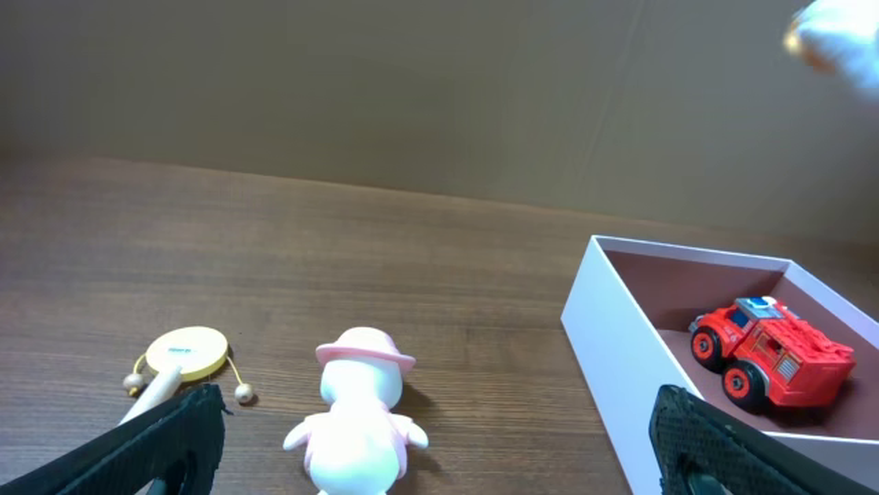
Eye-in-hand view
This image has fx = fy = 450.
Moving straight along its axis, the tool tip reaches the level of the red fire truck after 18.4 cm.
The left-right offset of the red fire truck with respect to the end effector is 24.9 cm right.
